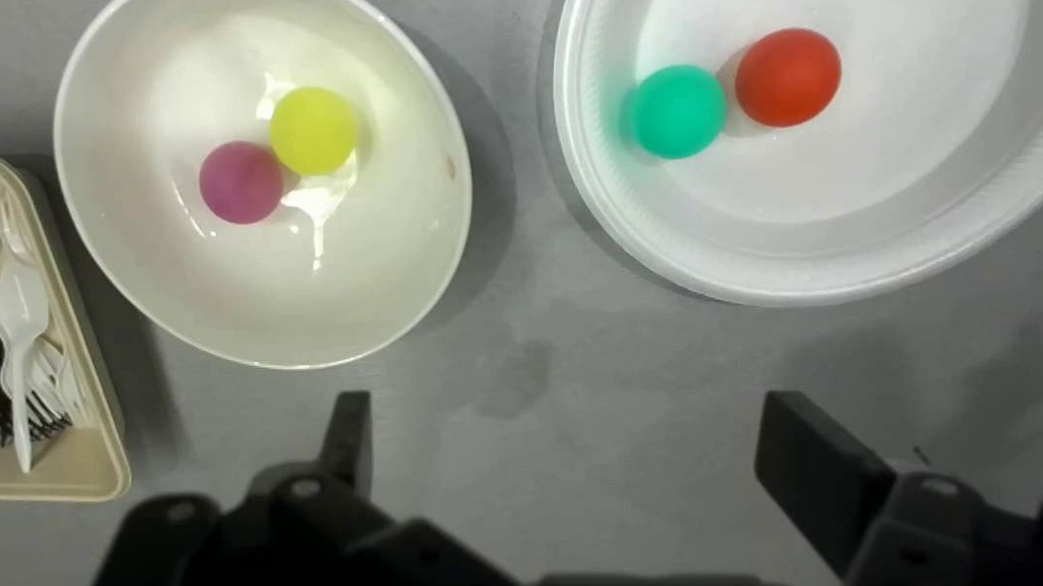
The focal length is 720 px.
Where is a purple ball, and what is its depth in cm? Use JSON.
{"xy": [243, 180], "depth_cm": 34.4}
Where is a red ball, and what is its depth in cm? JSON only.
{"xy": [788, 77], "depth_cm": 29.2}
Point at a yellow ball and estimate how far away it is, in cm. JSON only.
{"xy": [313, 118], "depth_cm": 31.6}
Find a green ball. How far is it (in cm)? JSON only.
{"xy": [675, 106], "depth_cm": 30.7}
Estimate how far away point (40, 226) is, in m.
0.371
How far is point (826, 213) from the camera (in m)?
0.344
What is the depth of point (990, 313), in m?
0.364
